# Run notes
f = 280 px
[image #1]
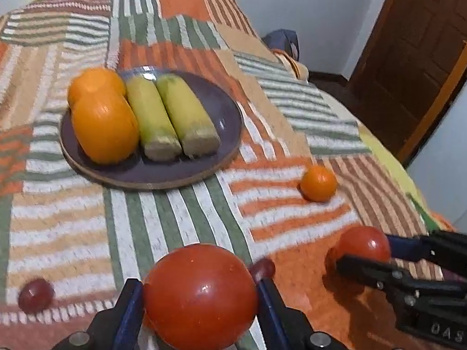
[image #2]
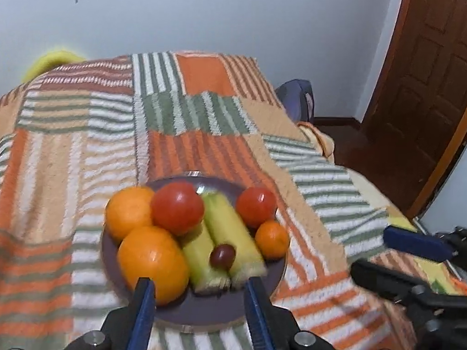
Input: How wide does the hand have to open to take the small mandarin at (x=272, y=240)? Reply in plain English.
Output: I'd say 34 millimeters.
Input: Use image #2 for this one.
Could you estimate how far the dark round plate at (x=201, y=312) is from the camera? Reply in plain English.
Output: Close to 242 millimeters.
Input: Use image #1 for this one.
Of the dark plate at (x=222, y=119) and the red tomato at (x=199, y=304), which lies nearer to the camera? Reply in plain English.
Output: The red tomato is the nearer one.
